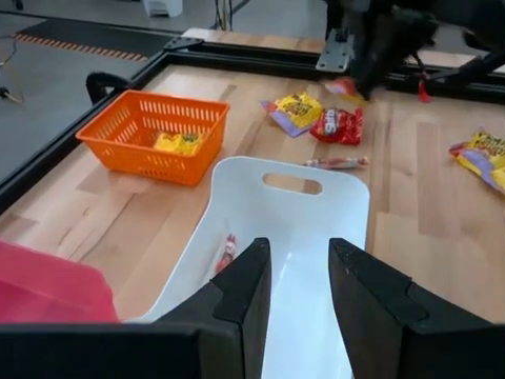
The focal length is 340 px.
Query: Would you say the pink bin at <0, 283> is less than 20 centimetres from the gripper's fingertips?
[A] No
[B] Yes
Result: A
Query: To center the gripper on the shiny red candy packet at <337, 127>, go left or right?
[A] left
[B] right
Result: B
Query: Along the gripper's pointing direction, how far is the fingertip plane from the shiny red candy packet at <337, 127>?
[A] 61 centimetres
[B] 36 centimetres
[C] 22 centimetres
[D] 13 centimetres
Result: B
